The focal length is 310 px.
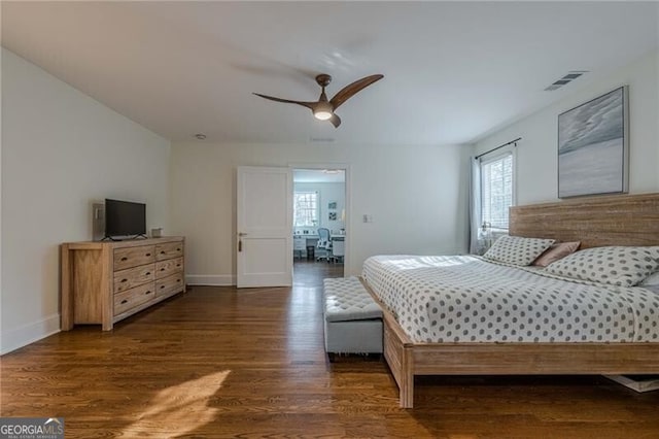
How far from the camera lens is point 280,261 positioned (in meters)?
5.29

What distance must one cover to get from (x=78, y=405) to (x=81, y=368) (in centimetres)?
59

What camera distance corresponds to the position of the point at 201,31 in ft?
7.20

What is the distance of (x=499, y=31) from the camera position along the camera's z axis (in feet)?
7.11

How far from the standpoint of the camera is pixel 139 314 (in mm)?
3686

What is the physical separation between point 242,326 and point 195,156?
3378 mm

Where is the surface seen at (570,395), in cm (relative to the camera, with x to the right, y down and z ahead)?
(158, 115, 199)

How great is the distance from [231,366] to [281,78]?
2.53 m

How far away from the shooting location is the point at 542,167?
3.64 metres

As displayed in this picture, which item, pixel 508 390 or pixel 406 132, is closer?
pixel 508 390

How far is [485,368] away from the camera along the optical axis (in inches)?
73.8

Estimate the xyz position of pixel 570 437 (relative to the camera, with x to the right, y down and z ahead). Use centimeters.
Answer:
(127, 114, 161)

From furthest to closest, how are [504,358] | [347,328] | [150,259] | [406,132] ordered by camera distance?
[406,132], [150,259], [347,328], [504,358]

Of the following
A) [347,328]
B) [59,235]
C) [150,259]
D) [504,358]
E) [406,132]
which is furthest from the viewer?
[406,132]

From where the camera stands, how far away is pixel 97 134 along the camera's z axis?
3623mm

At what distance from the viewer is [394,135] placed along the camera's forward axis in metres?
4.88

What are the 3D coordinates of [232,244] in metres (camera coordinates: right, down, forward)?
(-1.71, 0.44, 5.36)

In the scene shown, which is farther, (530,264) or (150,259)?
(150,259)

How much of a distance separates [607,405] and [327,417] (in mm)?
1717

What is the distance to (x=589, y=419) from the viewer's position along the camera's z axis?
1.75 meters

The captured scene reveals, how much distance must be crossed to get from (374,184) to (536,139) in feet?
8.15

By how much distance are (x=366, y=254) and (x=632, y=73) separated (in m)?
3.92

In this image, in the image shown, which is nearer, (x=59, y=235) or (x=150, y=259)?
(x=59, y=235)
